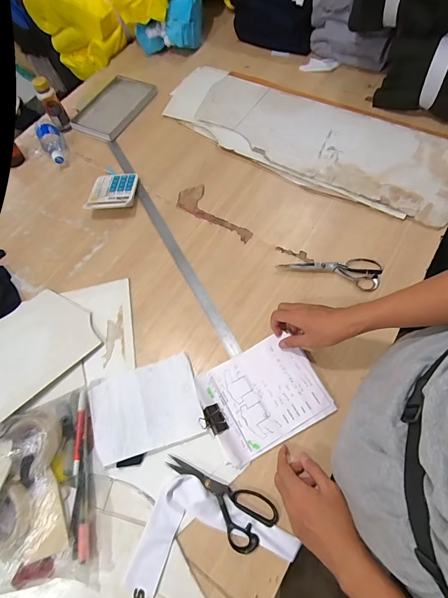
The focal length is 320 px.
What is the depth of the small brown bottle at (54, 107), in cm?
94.0
